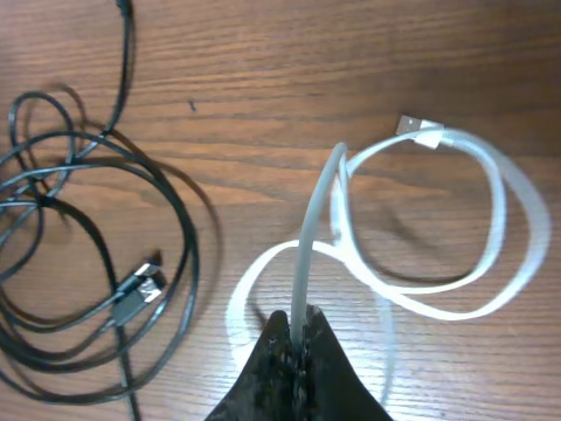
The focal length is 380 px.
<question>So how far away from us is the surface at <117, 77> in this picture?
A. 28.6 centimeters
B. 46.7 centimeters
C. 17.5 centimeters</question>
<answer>A</answer>
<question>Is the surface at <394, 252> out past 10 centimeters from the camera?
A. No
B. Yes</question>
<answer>B</answer>
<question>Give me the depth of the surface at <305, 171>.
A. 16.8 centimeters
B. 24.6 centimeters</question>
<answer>B</answer>
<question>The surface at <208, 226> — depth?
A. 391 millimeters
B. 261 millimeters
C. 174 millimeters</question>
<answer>B</answer>
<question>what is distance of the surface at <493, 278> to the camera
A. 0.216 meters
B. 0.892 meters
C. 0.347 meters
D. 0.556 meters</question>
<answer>A</answer>
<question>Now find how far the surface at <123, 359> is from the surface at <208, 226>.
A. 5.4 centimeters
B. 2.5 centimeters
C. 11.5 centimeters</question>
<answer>C</answer>
